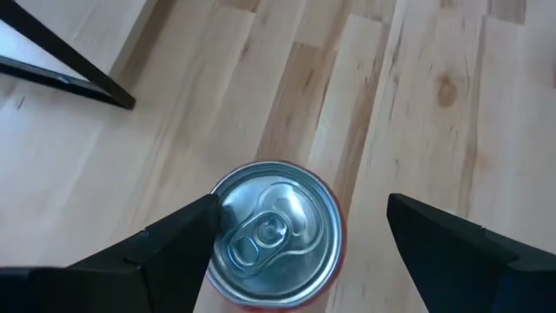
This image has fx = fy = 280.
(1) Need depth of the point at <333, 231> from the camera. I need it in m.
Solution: 0.105 meters.
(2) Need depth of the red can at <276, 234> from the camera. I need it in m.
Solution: 0.106 meters.
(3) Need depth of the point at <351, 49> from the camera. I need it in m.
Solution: 0.269 meters.
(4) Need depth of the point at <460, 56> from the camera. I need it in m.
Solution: 0.273 meters.
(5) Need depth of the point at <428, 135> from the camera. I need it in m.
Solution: 0.252 meters.
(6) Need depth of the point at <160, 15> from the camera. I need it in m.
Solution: 0.268 meters.
